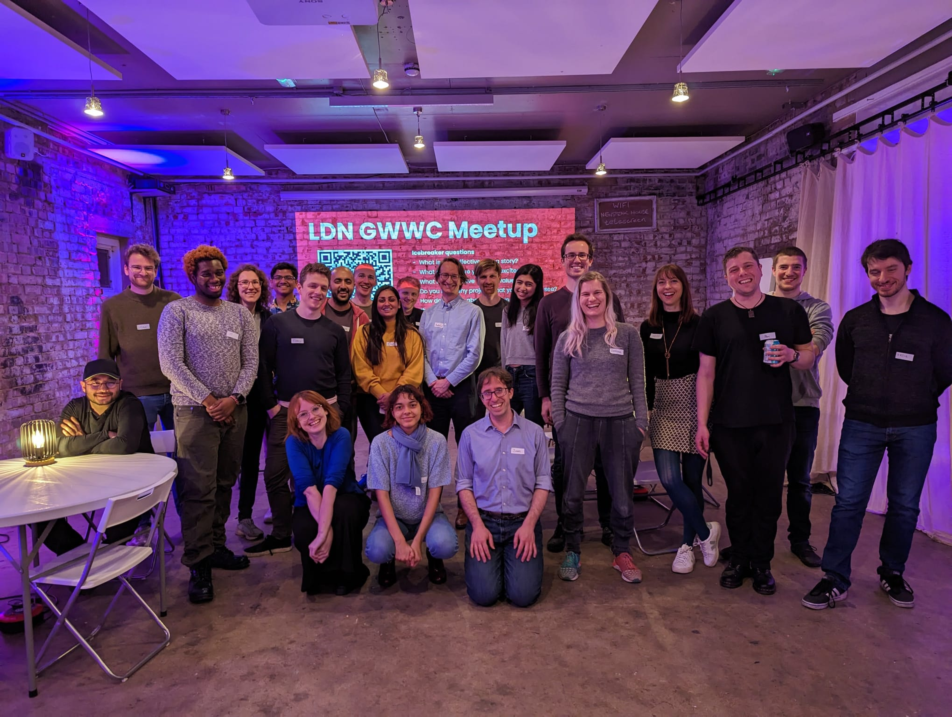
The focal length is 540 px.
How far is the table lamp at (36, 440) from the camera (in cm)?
246.7
